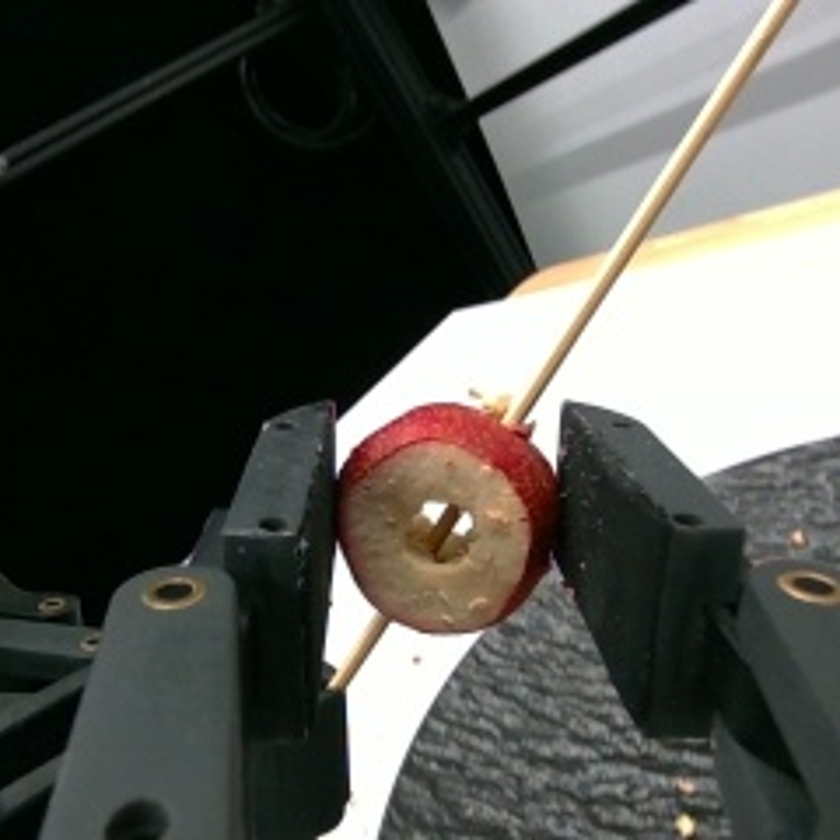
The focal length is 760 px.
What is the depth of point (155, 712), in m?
0.053
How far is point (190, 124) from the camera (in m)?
1.308
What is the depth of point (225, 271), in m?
1.347
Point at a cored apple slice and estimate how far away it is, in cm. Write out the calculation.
Position in the image: (442, 463)
Edges: (446, 404), (446, 631)
Size in pixels = 631 - 404 = 227 px
Real size ≈ 2.8 cm
Distance = focal length · real size / size in pixels = 760 · 2.8 / 227 = 9.4 cm
